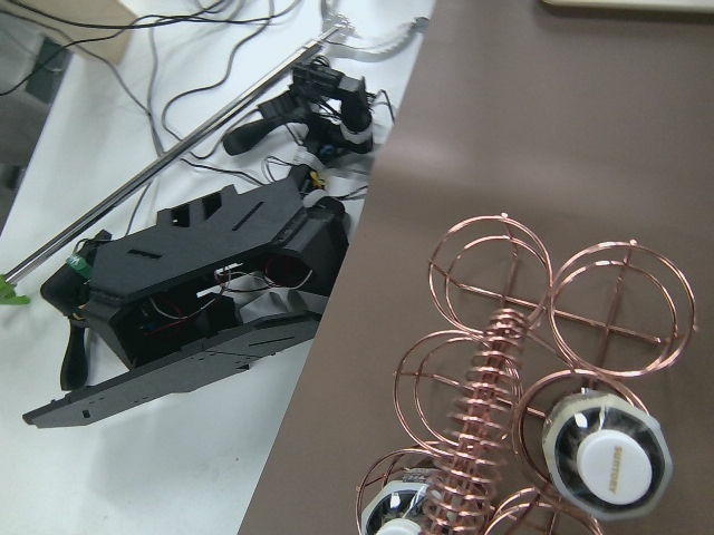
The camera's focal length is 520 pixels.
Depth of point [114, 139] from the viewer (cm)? 73.4 centimeters.
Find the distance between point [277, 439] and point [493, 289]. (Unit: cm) 25.6 centimeters.
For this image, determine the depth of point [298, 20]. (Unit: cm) 64.5 centimeters.
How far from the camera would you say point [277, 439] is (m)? 0.514 meters.
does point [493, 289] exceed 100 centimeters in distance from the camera No.
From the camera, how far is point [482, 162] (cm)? 47.4 centimeters.
